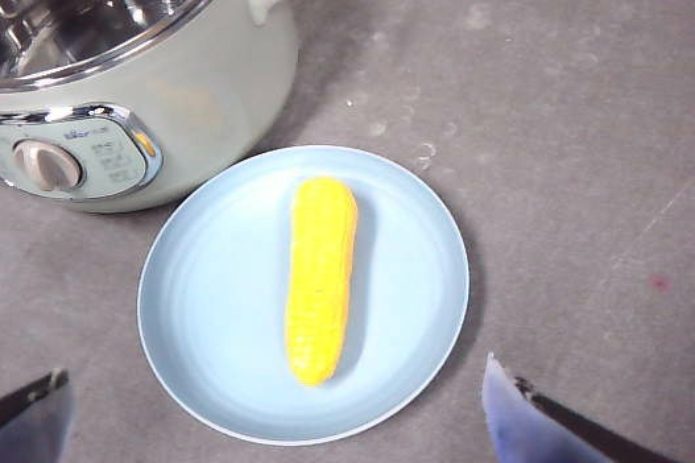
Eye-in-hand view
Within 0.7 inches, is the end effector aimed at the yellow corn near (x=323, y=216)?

No

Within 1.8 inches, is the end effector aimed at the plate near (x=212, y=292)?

No

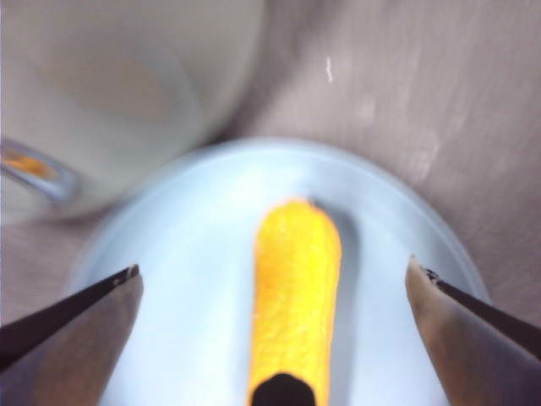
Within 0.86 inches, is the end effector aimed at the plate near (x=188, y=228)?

No

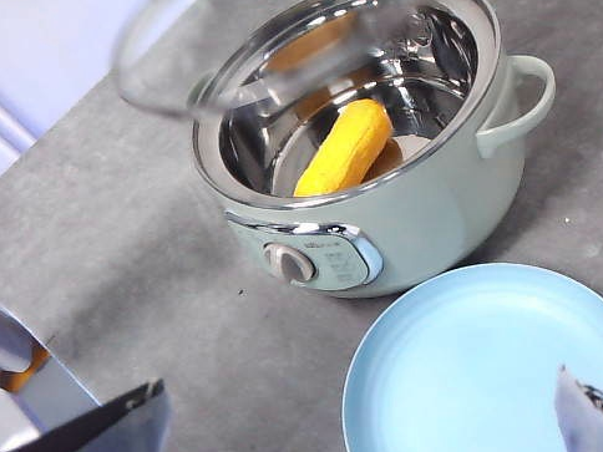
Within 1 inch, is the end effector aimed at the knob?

No

